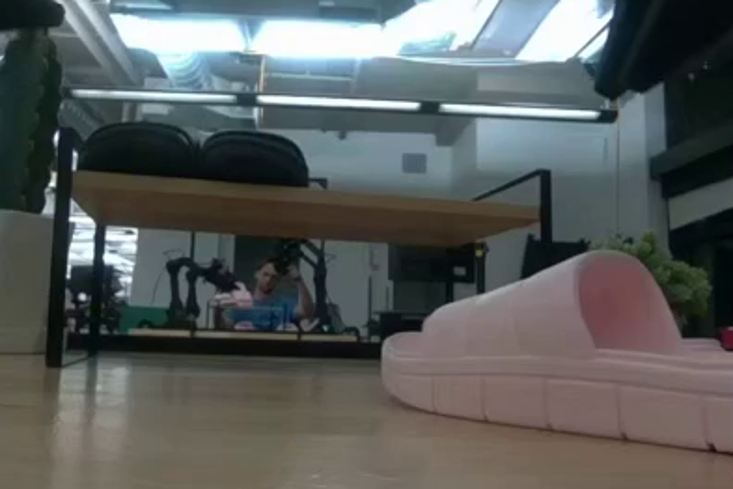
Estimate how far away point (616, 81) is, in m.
0.276
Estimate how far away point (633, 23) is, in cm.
27.4
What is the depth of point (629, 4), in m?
0.273
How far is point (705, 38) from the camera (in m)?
0.239
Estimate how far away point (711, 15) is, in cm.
23.5
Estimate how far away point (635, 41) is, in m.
0.274
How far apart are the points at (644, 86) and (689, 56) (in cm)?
1.9
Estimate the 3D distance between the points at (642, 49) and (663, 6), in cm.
1.7
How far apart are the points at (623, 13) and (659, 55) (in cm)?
4.2
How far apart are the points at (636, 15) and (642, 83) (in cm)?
4.7
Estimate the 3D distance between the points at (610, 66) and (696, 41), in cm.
3.9
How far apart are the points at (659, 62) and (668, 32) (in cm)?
1.1
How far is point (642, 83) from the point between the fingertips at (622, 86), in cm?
1.6
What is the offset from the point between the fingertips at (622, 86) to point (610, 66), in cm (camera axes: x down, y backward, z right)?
-1.2, -1.0, 0.0
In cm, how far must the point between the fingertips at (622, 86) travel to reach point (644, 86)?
1.6
